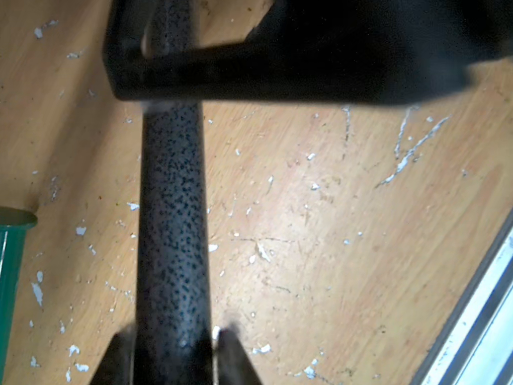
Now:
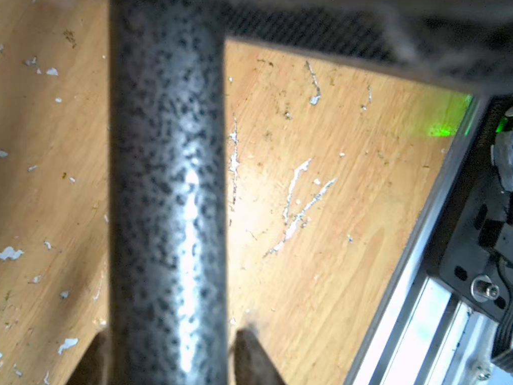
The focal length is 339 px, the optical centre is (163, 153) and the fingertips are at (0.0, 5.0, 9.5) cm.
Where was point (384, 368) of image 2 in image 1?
[500, 295]
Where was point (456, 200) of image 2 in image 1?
out of view
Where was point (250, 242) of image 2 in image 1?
[362, 174]
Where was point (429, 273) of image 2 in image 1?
out of view
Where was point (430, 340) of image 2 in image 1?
out of view
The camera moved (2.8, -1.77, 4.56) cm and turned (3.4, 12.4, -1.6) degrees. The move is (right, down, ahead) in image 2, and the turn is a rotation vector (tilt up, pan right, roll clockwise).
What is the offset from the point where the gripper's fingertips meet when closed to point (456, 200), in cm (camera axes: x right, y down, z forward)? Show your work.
Same point in image 1: out of view, so can't triangulate
Estimated depth ≈ 21.1 cm
Right of the camera ≈ 18.3 cm
Down from the camera ≈ 2.7 cm
From the fingertips = (right, down, depth) − fingertips = (18.3, 2.7, 21.1) − (0.0, 5.0, 9.5) = (18.3, -2.3, 11.6) cm
Between the fingers? no
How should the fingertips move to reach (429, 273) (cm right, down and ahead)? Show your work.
Same point in image 1: out of view, so can't triangulate
Estimated depth ≈ 20.9 cm
Right of the camera ≈ 16.4 cm
Down from the camera ≈ 6.9 cm
From the fingertips = (right, down, depth) − fingertips = (16.4, 6.9, 20.9) − (0.0, 5.0, 9.5) = (16.4, 1.9, 11.4) cm
Between the fingers? no
